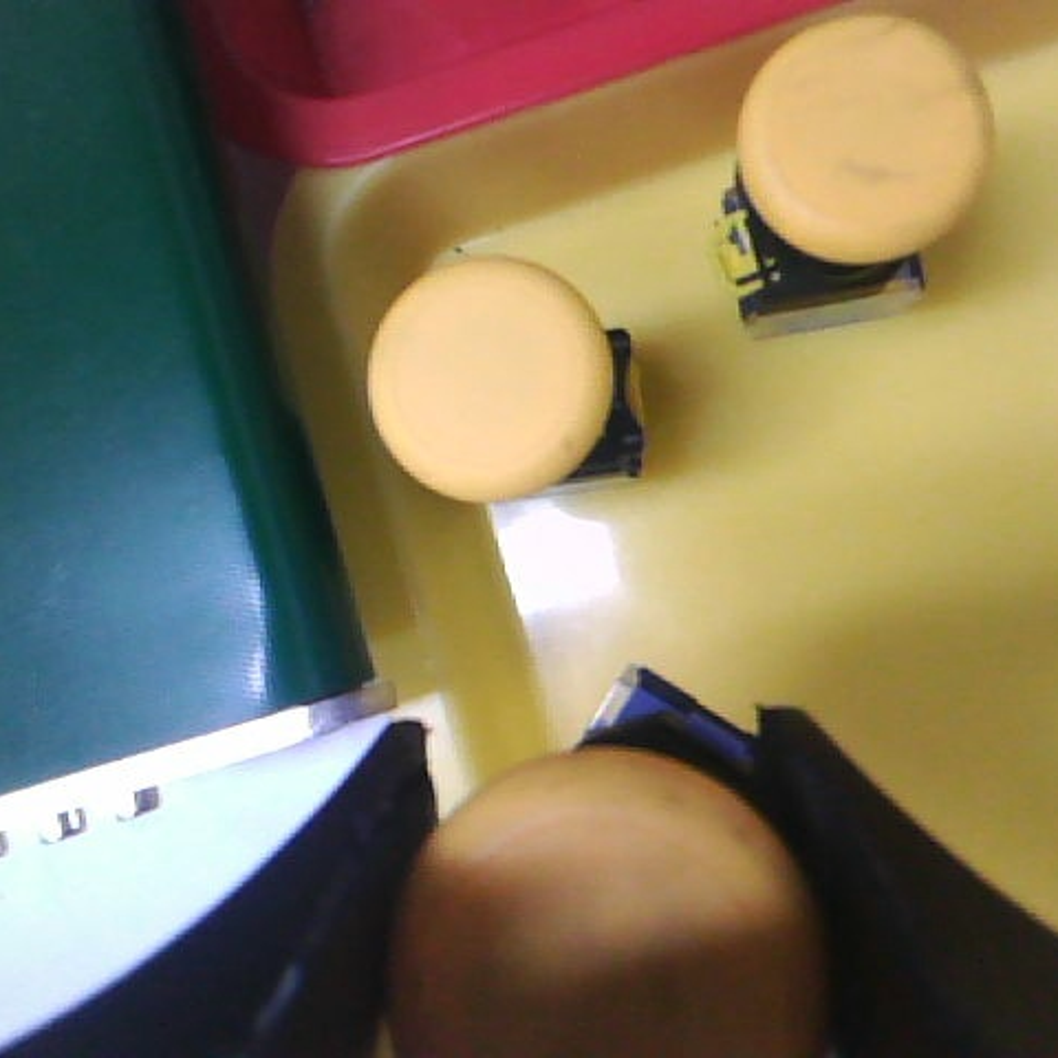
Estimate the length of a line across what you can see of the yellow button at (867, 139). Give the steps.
Physical span ≈ 3.7 cm
Edges: (739, 139), (990, 139)
Span in pixels = 990 − 739 = 251 px
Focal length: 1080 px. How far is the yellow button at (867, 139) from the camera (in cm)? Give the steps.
Distance from the camera = focal length × physical span / span in pixels = 1080 × 3.7 / 251 = 15.9 cm
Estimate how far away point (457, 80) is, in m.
0.221
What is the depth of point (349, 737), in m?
0.246
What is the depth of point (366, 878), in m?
0.083
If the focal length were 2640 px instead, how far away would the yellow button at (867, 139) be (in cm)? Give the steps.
Distance from the camera = focal length × physical span / span in pixels = 2640 × 3.7 / 251 = 38.9 cm
